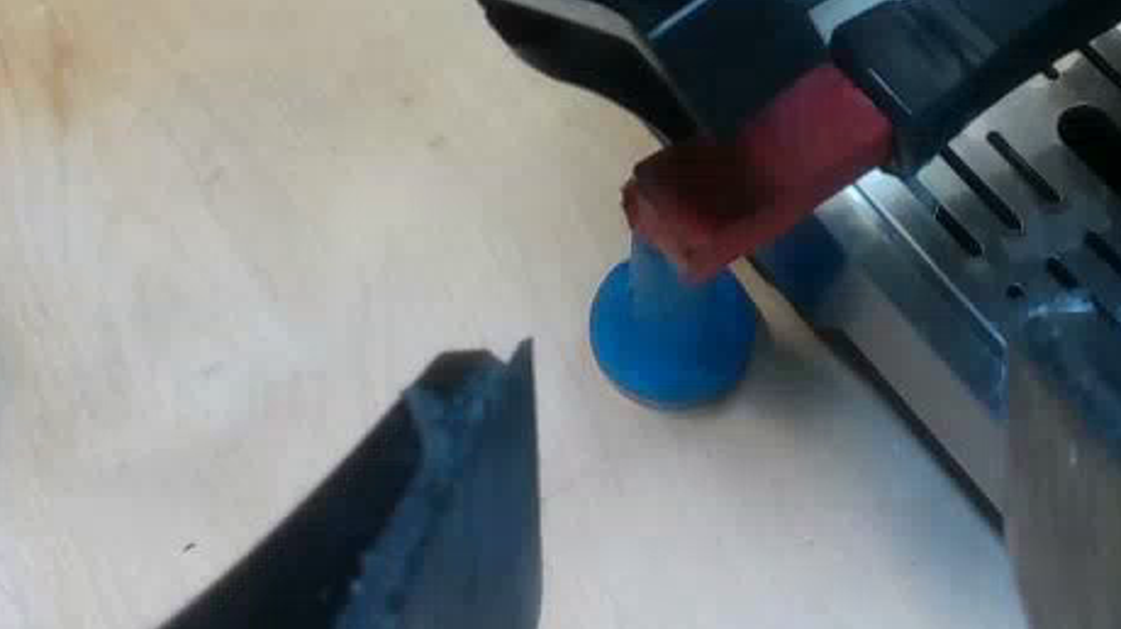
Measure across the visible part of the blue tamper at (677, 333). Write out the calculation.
Actual size: about 5.0 cm
Opposite edges: (595, 302), (748, 360)
Size in pixels = sqrt((748 - 595)^2 + (360 - 302)^2) = 164 px
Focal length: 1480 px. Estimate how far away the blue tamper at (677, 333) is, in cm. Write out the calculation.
Depth = focal length * actual size / size in pixels = 1480 * 5.0 / 164 = 45.1 cm
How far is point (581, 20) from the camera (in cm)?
22.3
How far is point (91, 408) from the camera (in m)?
0.44
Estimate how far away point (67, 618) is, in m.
0.40
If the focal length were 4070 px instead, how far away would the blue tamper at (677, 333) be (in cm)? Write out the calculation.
Depth = focal length * actual size / size in pixels = 4070 * 5.0 / 164 = 124.1 cm
